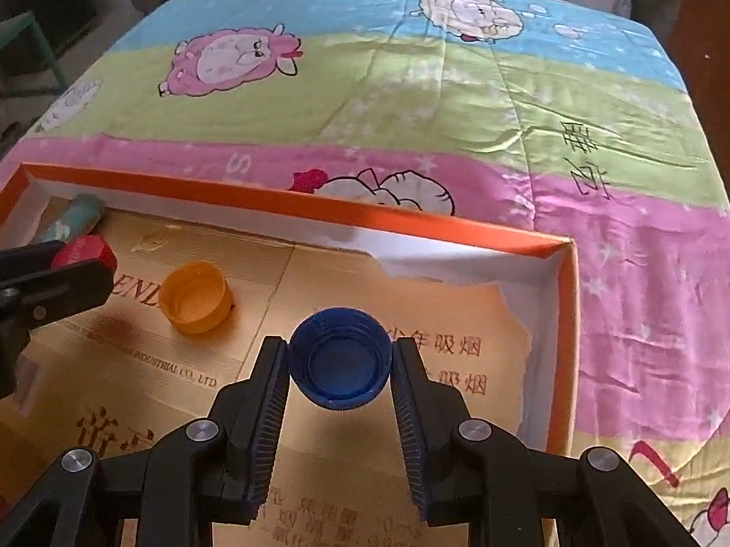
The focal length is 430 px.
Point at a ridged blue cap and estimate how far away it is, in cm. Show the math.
Pixel: (341, 369)
Opposite edges: (340, 307), (340, 411)
Span in pixels = 411 − 307 = 104 px
Actual span ≈ 3.1 cm
Depth = focal length × actual span / span in pixels = 430 × 3.1 / 104 = 12.8 cm
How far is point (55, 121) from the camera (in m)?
0.292
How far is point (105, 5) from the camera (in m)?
2.116
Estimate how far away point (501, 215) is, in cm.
19.0
